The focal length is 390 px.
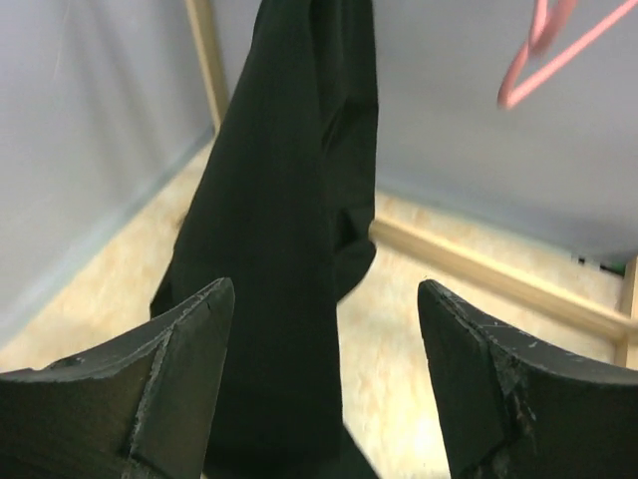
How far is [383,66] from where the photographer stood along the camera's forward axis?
1.747ft

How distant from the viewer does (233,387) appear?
29.9 centimetres

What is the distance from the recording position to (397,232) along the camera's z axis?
54.2 centimetres

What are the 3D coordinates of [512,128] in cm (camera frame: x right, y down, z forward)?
(25.4, -15.1, 52.1)

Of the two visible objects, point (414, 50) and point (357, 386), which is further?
point (414, 50)

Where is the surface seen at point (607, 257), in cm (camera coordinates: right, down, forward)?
(43.7, 2.7, 59.3)

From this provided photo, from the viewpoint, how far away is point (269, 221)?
200mm

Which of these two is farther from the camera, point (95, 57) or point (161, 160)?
point (161, 160)

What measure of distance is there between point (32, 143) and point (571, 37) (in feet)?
2.033

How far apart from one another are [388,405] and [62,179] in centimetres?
49.2

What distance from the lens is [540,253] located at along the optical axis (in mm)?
560

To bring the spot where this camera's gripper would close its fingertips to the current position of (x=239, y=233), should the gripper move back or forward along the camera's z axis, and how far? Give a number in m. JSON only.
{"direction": "forward", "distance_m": 0.067}

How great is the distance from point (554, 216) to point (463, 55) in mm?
288

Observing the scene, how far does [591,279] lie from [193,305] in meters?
0.587

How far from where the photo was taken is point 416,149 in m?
0.607

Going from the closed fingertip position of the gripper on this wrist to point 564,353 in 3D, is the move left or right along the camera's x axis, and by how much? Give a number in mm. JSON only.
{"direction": "right", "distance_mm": 49}

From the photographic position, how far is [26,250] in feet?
1.602

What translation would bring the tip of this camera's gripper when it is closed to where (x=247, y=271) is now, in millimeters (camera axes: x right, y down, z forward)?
(-46, -1, 81)

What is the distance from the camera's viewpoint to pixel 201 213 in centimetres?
23.0

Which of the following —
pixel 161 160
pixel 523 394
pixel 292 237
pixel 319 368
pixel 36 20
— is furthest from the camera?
pixel 161 160

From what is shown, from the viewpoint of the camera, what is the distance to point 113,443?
67mm

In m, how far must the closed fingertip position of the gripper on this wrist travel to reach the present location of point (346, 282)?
0.369

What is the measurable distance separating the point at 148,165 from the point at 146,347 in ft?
2.014

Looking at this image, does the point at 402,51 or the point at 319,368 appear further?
the point at 402,51

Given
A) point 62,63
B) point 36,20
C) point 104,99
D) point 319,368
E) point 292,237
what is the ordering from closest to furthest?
point 292,237, point 319,368, point 36,20, point 62,63, point 104,99

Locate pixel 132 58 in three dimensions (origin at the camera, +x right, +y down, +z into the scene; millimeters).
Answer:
(-263, -249, 528)
